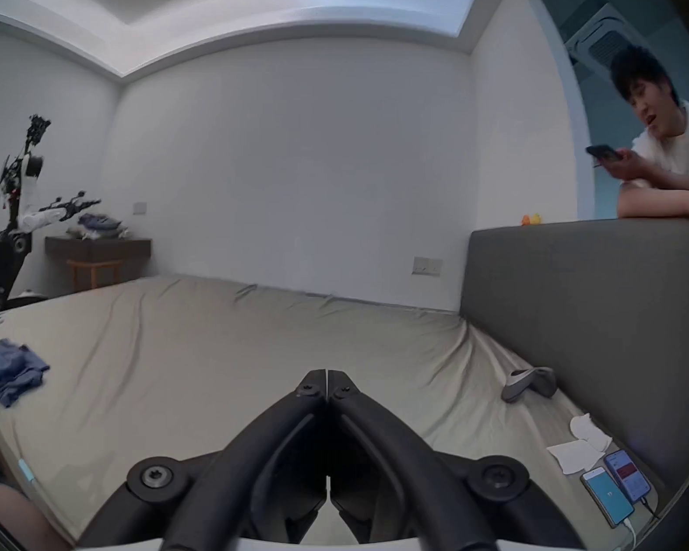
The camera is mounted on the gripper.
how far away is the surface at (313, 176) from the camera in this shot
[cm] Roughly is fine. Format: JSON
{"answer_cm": 141}
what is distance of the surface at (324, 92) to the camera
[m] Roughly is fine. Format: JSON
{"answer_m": 1.33}
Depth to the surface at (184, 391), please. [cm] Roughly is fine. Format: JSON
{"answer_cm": 43}
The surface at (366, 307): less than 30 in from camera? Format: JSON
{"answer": false}
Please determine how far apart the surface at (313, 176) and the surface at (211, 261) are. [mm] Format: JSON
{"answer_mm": 885}
